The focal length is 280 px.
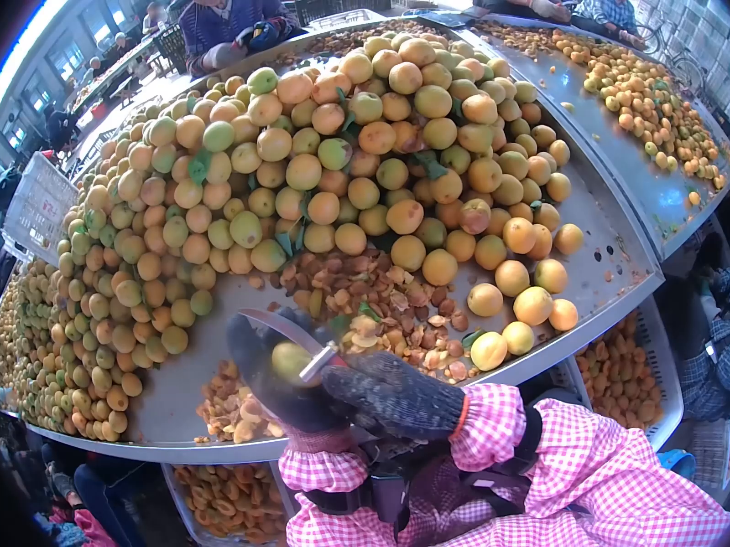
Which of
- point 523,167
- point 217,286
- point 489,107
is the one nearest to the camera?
point 489,107

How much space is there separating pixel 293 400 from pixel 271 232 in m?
0.284

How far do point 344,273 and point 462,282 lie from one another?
0.553ft

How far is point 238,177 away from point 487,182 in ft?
1.319

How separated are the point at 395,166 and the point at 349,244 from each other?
0.127 metres

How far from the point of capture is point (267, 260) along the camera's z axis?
0.401 m

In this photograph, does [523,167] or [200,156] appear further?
[523,167]

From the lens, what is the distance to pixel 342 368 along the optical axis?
0.664 ft

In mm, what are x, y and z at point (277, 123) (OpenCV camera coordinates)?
(-139, -229, 374)

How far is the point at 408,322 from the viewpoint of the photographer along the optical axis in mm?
358

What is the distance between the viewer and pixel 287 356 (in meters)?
0.215

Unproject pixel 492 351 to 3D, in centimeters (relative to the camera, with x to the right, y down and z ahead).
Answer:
(15.2, 9.5, 30.6)

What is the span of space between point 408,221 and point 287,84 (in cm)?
26.1

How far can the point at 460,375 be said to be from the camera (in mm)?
331

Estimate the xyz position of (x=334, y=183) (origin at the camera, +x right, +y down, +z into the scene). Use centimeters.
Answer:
(-4.5, -12.7, 38.2)

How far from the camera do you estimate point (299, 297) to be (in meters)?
0.397

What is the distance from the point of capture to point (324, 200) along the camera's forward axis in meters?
0.370

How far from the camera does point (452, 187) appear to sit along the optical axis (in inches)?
14.02

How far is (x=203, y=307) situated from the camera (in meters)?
0.406

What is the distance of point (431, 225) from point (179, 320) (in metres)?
0.424

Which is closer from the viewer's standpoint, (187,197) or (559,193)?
(187,197)

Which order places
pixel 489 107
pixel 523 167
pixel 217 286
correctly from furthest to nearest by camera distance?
pixel 217 286 → pixel 523 167 → pixel 489 107
